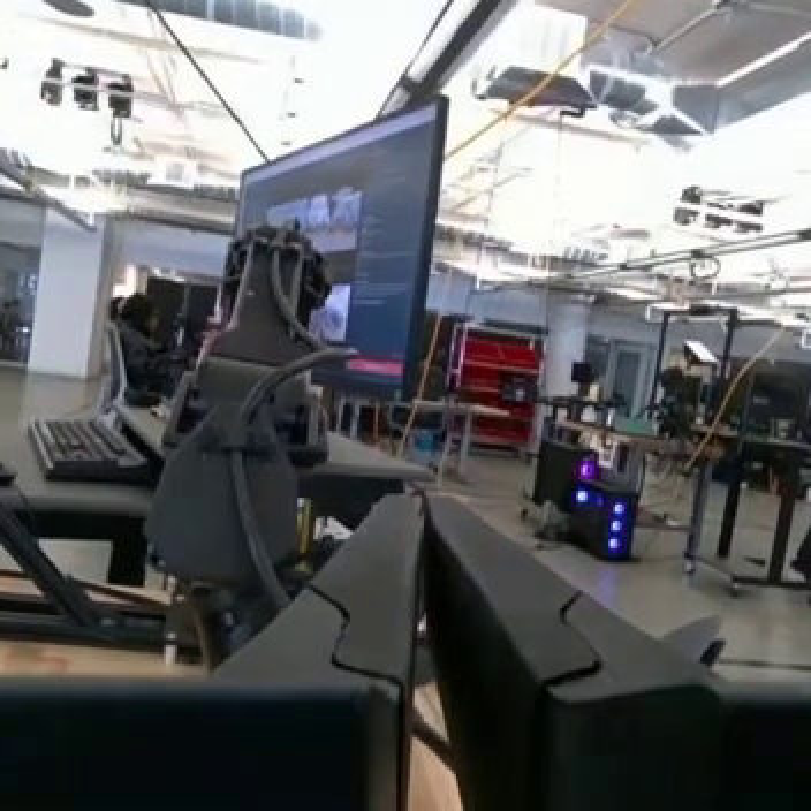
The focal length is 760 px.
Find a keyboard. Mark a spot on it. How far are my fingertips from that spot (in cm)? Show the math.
Where the fingertips would meet: pixel (423, 528), depth ≈ 10.9 cm
Keyboard: pixel (86, 452), depth ≈ 119.9 cm
Ahead = object depth − fingertip depth = 119.9 − 10.9 = 109.0 cm
Right of the fingertips ≈ -43.2 cm
Down from the fingertips ≈ 6.5 cm
Total distance = √(ahead² + right² + down²) = √(109.0² + (-43.2)² + 6.5²) = 117.4 cm
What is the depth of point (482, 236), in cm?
555.0
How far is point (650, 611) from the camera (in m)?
3.986
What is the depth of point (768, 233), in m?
5.517
